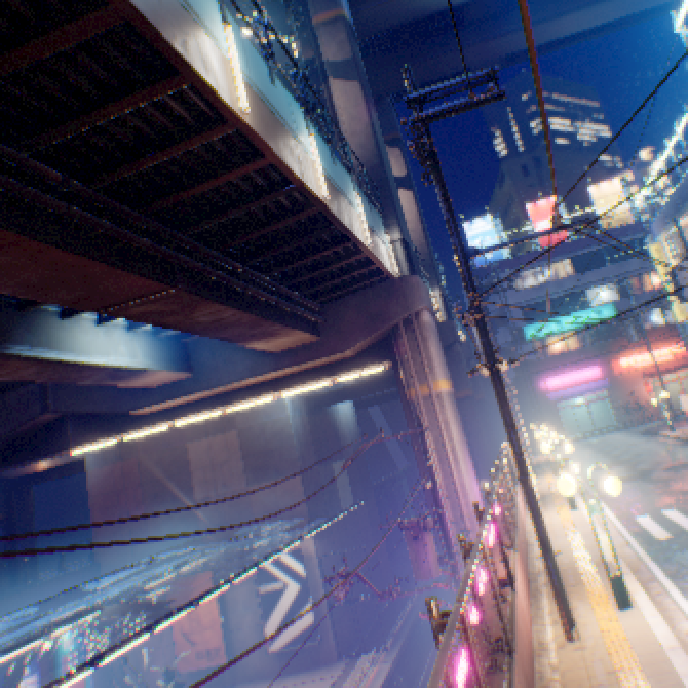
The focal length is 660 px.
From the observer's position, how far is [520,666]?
318 inches

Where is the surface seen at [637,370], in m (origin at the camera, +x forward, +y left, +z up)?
(53.38, -24.22, -1.86)

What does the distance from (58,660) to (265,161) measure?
99.0 feet

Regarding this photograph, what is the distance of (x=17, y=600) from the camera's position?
32.8 meters

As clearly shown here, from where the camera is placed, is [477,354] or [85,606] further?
[85,606]

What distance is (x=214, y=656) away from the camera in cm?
3590

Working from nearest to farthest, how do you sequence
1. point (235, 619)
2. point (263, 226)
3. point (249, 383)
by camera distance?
point (263, 226), point (249, 383), point (235, 619)

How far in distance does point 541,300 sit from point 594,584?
4528 centimetres

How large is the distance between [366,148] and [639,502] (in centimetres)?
1657

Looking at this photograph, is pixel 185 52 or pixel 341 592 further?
pixel 341 592

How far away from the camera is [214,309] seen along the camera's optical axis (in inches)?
705

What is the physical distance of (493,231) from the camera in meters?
58.3

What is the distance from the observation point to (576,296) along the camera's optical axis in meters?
55.4

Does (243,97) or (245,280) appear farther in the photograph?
(245,280)

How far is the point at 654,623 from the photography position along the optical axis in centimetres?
1012

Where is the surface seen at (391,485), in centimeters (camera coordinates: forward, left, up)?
(6691, -486, -1320)

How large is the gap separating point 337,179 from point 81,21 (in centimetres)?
1106

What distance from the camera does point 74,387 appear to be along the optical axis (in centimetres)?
2855

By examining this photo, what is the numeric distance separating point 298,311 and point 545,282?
3812 cm

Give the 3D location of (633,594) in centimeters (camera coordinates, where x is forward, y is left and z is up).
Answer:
(1164, -496, -414)

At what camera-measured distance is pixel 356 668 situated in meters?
33.1

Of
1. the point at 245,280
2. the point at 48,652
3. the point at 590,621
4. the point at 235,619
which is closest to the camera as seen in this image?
the point at 590,621

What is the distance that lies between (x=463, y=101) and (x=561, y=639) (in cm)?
896
